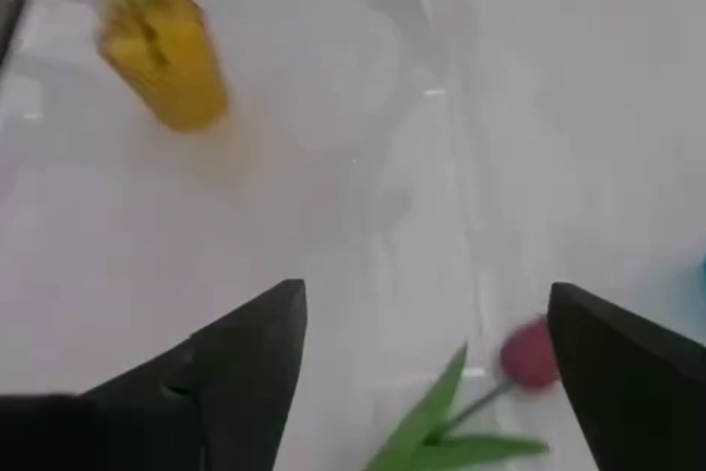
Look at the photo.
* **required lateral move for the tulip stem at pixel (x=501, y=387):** Right.
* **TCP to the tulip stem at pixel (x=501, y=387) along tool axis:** 141 mm.
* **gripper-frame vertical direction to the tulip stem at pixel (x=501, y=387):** Down.
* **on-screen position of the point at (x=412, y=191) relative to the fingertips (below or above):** Above.
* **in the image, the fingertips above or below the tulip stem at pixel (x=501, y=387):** Above.
